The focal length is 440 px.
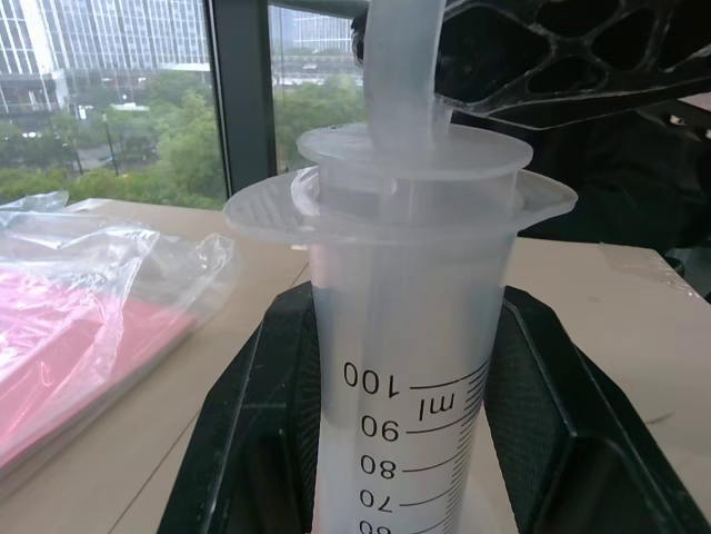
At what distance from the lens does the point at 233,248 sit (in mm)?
435

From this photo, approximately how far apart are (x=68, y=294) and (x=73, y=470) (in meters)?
0.140

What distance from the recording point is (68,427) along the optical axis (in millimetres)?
230

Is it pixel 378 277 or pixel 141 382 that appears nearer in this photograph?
pixel 378 277

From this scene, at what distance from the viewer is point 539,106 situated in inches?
2.66

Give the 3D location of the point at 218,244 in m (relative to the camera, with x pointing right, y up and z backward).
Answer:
(-0.138, 0.025, -0.433)

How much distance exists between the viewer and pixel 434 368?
74 millimetres

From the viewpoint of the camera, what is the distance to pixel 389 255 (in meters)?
0.068

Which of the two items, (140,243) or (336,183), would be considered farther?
(140,243)

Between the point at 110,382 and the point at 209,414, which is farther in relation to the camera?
the point at 110,382

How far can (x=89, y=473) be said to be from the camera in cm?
20.8

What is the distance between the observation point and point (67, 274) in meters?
0.318

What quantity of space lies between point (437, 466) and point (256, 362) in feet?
0.136

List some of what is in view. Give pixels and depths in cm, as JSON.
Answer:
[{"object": "syringe", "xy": [407, 367], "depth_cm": 7.4}]

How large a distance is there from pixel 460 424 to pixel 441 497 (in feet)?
0.063

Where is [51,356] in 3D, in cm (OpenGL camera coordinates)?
(-18.2, -5.2, -25.7)

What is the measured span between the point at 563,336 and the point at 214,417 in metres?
0.056

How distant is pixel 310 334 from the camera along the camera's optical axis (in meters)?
0.080
